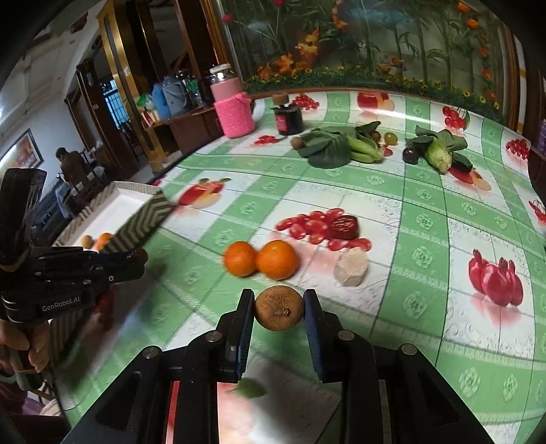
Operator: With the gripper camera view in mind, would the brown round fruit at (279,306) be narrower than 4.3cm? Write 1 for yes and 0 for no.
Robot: 1
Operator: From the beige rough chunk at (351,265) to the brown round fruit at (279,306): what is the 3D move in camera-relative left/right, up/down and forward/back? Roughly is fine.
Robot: Left by 5cm, down by 2cm and back by 4cm
